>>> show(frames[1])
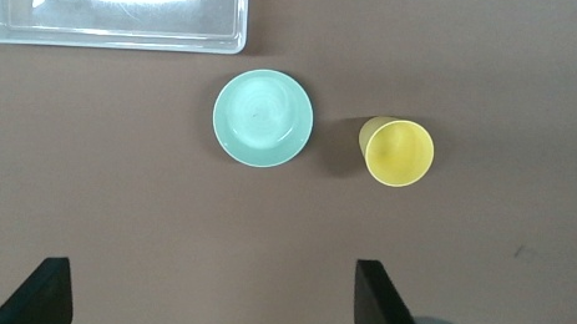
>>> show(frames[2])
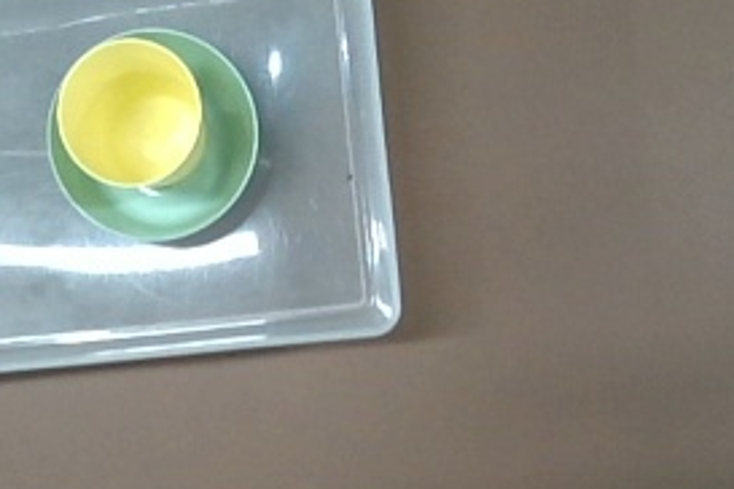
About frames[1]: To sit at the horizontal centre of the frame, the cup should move left.
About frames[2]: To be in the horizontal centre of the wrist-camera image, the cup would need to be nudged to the right.
